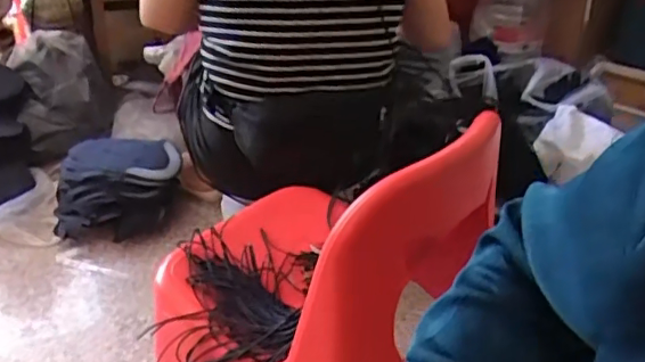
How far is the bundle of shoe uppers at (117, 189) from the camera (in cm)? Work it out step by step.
Edge pixels: (57, 187), (175, 186)
Physical size ≈ 29.1 cm
Size in the image = √((175 − 57)² + (187 − 186)²) = 118 px
Focal length ≈ 630 px
Distance = focal length × physical size / size in the image = 630 × 29.1 / 118 = 155.4 cm
